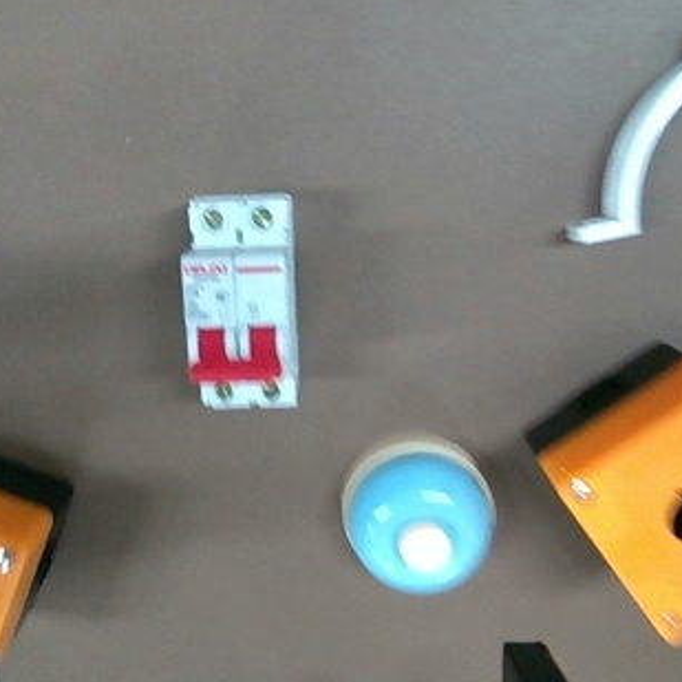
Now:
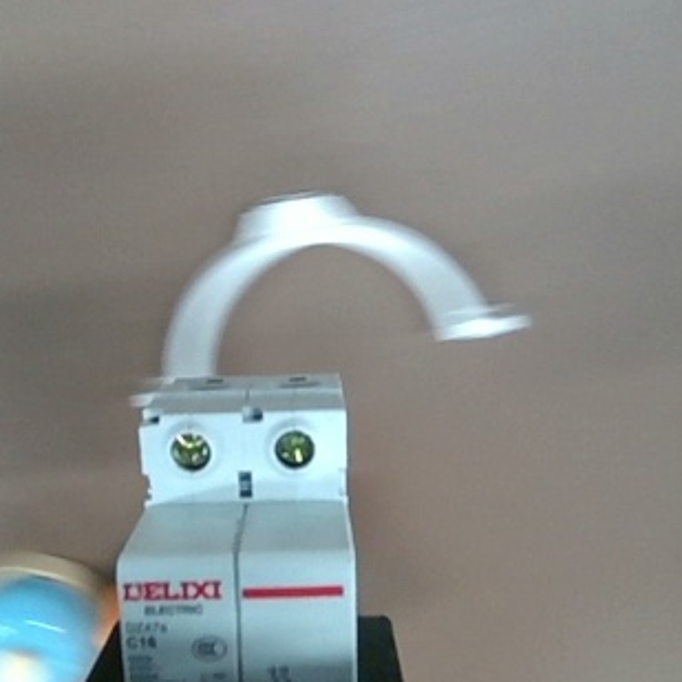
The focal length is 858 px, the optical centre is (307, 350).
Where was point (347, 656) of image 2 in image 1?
moved
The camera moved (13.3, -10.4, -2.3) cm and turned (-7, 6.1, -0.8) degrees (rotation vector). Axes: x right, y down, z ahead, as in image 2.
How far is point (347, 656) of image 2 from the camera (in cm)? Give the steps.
Same point in image 1: it moved, so can't triangulate
Depth by eye ≈ 13.0 cm
